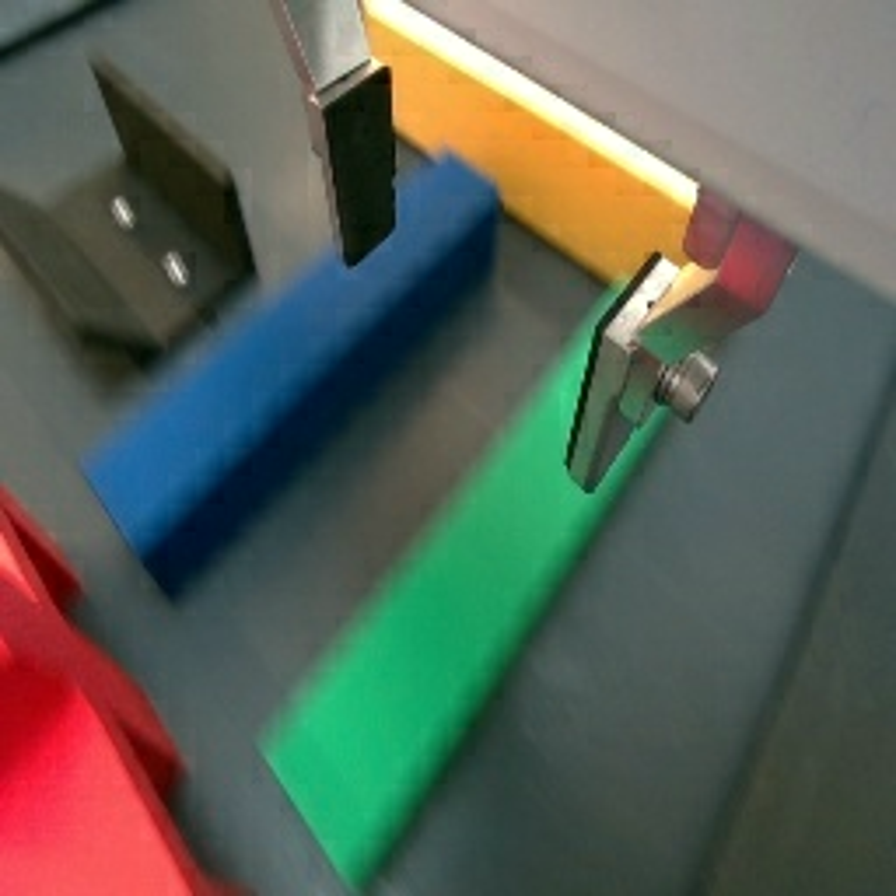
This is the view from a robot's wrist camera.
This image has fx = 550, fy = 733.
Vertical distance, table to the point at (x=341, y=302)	4 centimetres
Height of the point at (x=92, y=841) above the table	7 centimetres
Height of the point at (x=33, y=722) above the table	7 centimetres
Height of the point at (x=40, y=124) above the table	0 centimetres
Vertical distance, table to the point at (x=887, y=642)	3 centimetres
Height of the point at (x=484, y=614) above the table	4 centimetres
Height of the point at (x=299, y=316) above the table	4 centimetres
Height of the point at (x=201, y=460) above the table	4 centimetres
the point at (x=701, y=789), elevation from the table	0 centimetres
